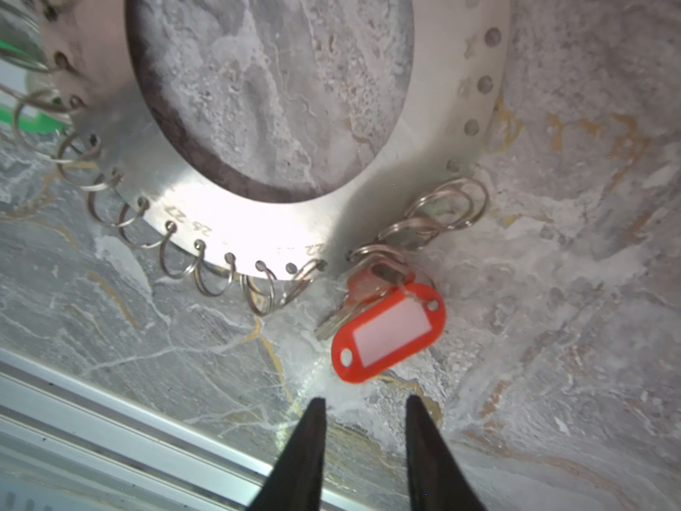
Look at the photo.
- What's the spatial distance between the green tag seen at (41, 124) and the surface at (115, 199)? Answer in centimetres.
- approx 3.1cm
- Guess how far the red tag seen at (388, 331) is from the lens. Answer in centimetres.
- It's about 10.1cm away.
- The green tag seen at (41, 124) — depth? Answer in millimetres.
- 111mm or so.
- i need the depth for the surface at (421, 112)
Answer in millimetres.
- About 94mm.
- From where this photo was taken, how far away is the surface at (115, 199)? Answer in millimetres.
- Depth: 118mm.
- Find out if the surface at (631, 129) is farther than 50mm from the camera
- Yes
